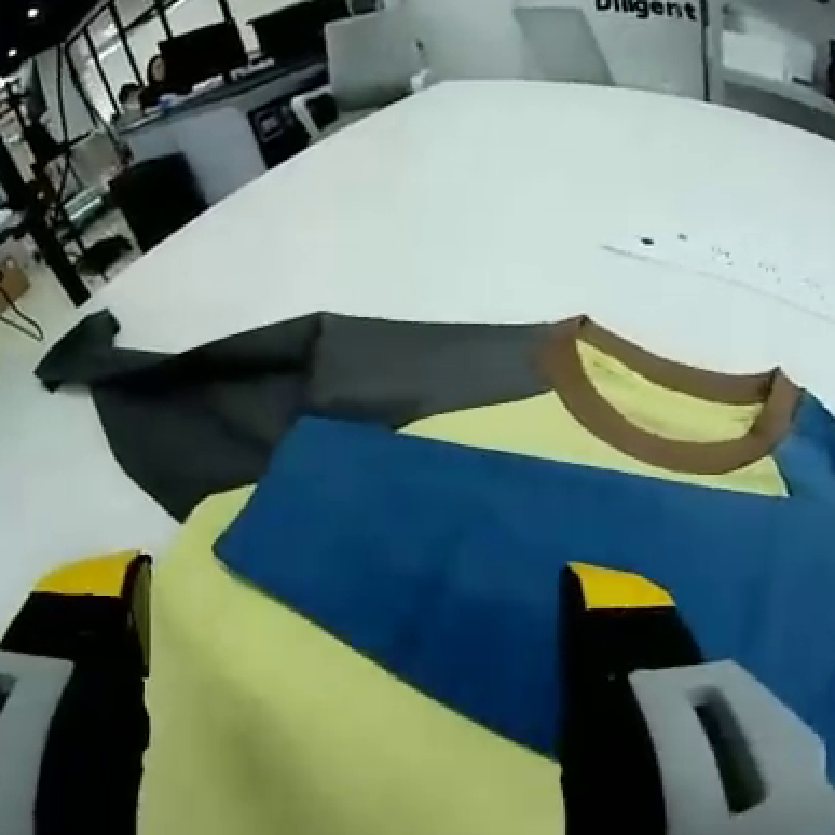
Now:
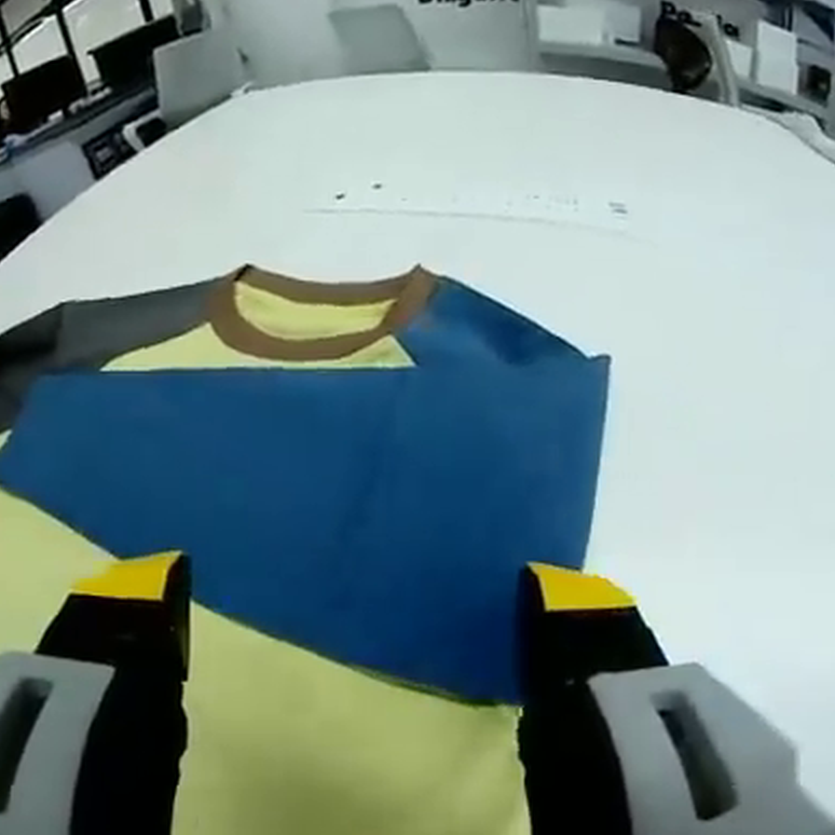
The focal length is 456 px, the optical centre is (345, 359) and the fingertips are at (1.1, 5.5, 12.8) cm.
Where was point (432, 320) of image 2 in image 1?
[798, 440]
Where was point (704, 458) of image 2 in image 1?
out of view
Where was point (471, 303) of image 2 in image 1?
[825, 423]
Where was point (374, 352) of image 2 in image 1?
[753, 474]
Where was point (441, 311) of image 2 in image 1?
[803, 430]
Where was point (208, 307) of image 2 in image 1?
[544, 366]
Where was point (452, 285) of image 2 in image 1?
[809, 399]
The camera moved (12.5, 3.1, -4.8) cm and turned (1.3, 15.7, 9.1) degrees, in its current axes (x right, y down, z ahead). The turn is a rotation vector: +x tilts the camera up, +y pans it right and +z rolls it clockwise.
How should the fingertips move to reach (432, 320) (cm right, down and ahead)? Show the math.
In image 1: (798, 440)
Lens distortion: too large to triangulate
Estimated depth: about 22.7 cm
Right of the camera = (x - centre x) * depth / focal length = (432 - 345) * 22.7 / 456 = 4.3 cm
Down from the camera = (y - centre y) * depth / focal length = (320 - 359) * 22.7 / 456 = -1.9 cm
Offset = (right, down, depth) - fingertips = (4.3, -1.9, 22.7) - (1.1, 5.5, 12.8) = (3.2, -7.4, 9.9) cm
Between the fingers? no
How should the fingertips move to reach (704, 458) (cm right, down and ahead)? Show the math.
In image 1: out of view, so can't triangulate
Estimated depth: about 14.9 cm
Right of the camera: about 15.6 cm
Down from the camera: about 4.3 cm
Offset = (right, down, depth) - fingertips = (15.6, 4.3, 14.9) - (1.1, 5.5, 12.8) = (14.5, -1.2, 2.1) cm
Between the fingers? no
